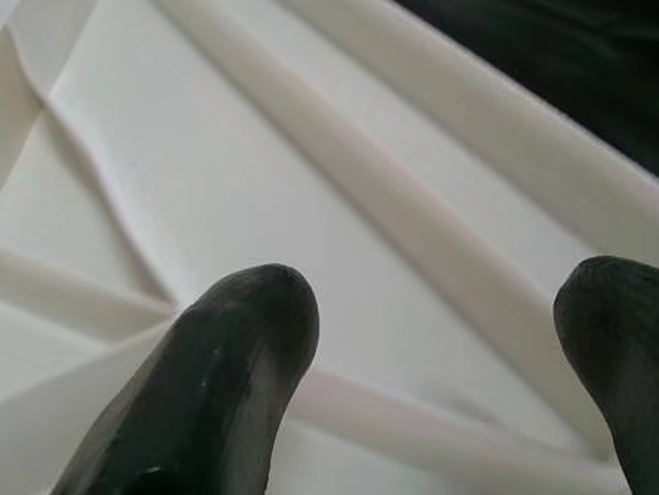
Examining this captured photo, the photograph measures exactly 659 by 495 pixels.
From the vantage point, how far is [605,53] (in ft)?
0.773

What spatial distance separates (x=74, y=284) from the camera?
0.137m

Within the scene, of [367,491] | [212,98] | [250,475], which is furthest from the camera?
[212,98]

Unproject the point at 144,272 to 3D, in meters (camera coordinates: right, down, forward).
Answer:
(-0.042, 0.006, 0.143)

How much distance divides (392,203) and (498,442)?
0.069m

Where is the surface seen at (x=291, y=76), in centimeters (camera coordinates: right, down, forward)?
(-1.1, -5.2, 18.6)

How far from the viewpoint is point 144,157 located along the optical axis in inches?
6.96

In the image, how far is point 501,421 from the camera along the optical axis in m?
0.122

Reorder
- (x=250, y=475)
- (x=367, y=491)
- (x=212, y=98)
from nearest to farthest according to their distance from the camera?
(x=250, y=475) → (x=367, y=491) → (x=212, y=98)

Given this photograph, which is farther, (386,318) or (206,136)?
(206,136)

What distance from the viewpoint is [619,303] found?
7.8 cm

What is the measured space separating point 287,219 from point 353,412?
6.2cm

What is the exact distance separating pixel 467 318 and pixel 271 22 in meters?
0.144

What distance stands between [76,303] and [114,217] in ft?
0.092

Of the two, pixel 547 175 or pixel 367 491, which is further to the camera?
pixel 547 175

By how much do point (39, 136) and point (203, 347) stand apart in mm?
141

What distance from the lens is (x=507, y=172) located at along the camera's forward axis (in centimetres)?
16.8

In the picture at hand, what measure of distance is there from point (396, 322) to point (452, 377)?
0.061 ft

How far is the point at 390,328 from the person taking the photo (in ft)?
0.455

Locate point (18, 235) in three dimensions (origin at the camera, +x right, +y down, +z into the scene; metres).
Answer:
(-0.075, -0.003, 0.153)

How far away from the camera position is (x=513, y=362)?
0.131 metres

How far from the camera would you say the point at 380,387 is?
11.5cm

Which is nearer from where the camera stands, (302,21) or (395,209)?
(395,209)
